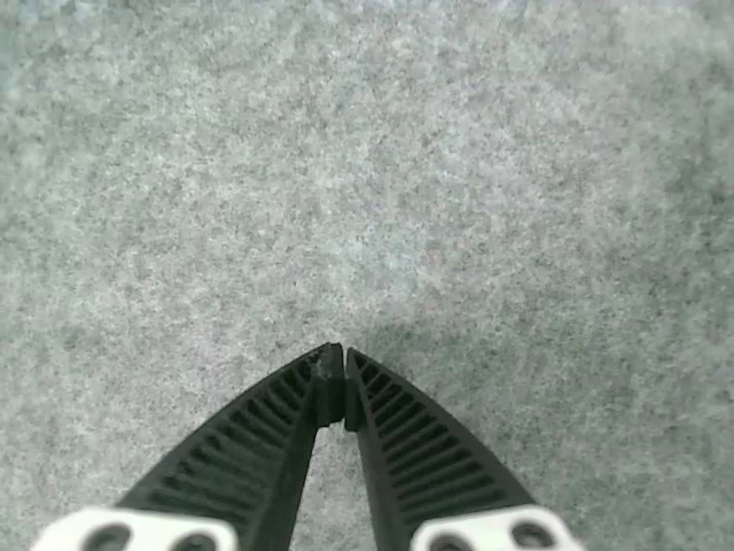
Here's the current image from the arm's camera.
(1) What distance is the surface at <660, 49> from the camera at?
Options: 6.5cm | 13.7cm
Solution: 13.7cm
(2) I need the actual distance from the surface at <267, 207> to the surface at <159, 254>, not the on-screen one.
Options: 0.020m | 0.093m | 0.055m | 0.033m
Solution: 0.033m
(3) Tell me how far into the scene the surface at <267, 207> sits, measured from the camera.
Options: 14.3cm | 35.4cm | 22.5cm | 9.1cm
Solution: 14.3cm
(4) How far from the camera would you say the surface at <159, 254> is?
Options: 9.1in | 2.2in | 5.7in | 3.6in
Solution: 5.7in
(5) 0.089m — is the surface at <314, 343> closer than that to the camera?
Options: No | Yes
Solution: No
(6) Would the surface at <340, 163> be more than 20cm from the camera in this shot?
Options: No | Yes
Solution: No
